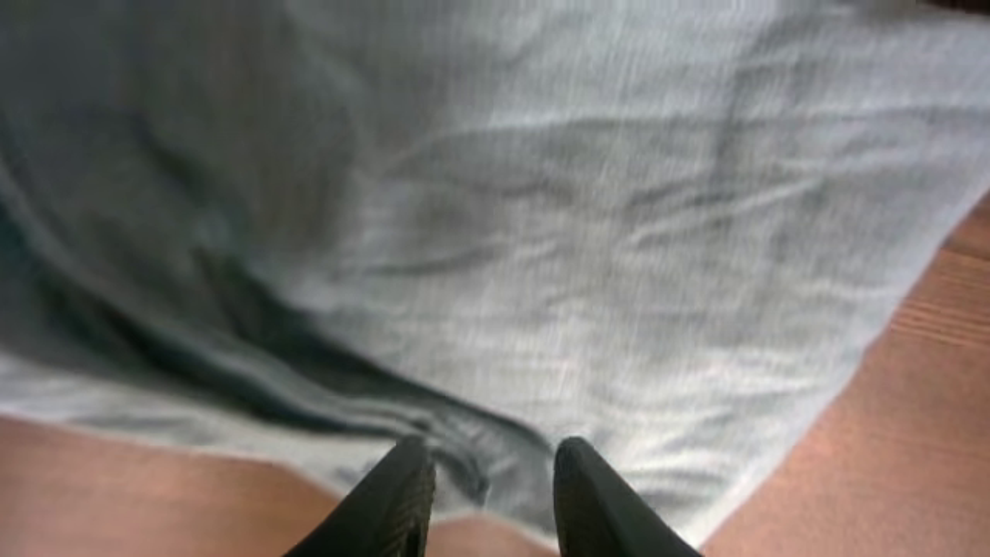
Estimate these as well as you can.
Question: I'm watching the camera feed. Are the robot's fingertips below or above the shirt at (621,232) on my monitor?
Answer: below

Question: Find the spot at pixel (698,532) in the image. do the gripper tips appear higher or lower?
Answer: higher

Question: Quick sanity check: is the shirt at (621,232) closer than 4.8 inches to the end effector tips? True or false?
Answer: true

